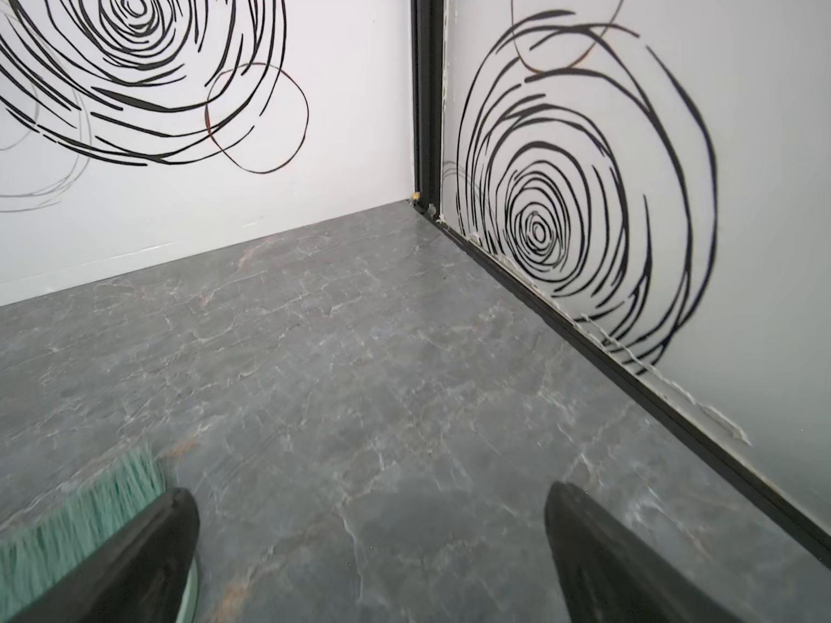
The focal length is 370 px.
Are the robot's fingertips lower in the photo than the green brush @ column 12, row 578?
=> No.
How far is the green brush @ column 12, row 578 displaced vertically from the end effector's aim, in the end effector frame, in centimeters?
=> In the end effector frame, the vertical misalignment between the approach axis and the green brush @ column 12, row 578 is 12.3 centimetres down.
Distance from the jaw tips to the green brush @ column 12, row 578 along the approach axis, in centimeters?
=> The approach depth from the fingertips to the green brush @ column 12, row 578 is about 4.8 centimetres.
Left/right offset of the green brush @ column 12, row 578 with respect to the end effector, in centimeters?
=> The off-center distance of the green brush @ column 12, row 578 from the gripper centerline is 18.5 centimetres to the left.
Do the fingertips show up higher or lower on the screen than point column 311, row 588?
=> The fingertips are higher in the photo.
